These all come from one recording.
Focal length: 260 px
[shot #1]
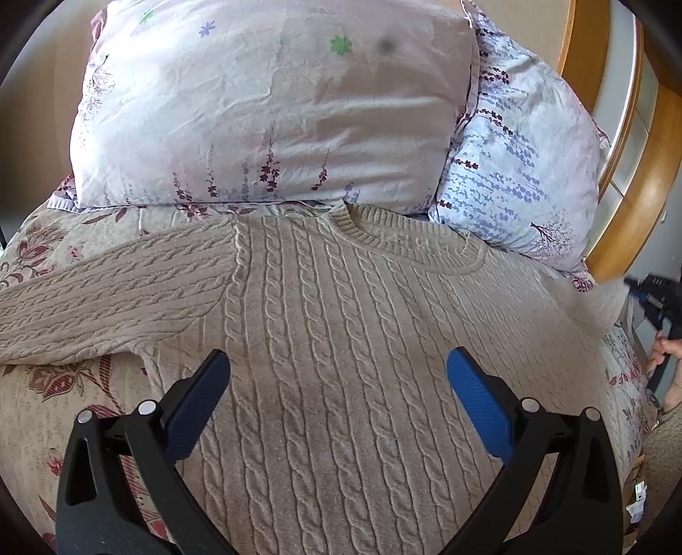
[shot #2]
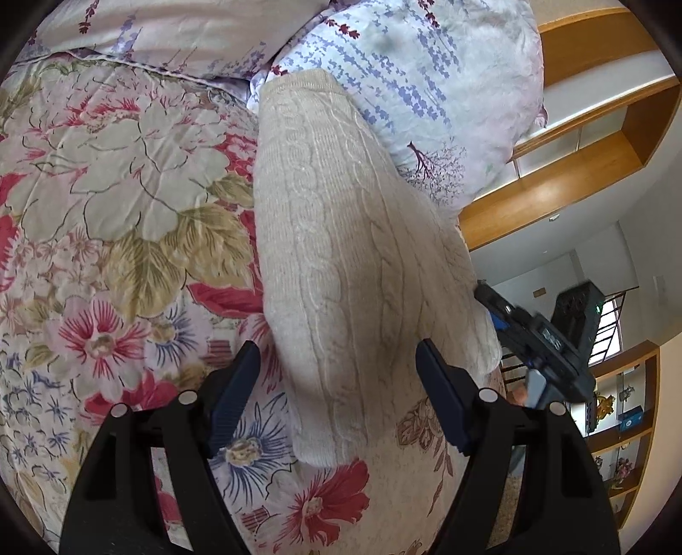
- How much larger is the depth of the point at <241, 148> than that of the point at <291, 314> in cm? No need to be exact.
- about 5 cm
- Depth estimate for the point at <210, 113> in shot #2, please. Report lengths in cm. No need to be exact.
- about 15 cm
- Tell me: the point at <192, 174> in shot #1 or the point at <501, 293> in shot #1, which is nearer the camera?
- the point at <192, 174> in shot #1
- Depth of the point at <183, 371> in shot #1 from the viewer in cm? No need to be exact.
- about 13 cm
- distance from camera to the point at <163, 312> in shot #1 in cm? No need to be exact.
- about 17 cm
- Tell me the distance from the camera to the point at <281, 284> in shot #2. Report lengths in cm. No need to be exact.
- about 12 cm
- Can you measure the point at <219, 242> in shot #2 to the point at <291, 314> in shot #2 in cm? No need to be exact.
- about 6 cm
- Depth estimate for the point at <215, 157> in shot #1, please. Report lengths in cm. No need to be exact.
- about 22 cm
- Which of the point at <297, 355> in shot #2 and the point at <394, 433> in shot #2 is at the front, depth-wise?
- the point at <297, 355> in shot #2
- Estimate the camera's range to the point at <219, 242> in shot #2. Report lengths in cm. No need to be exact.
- about 13 cm
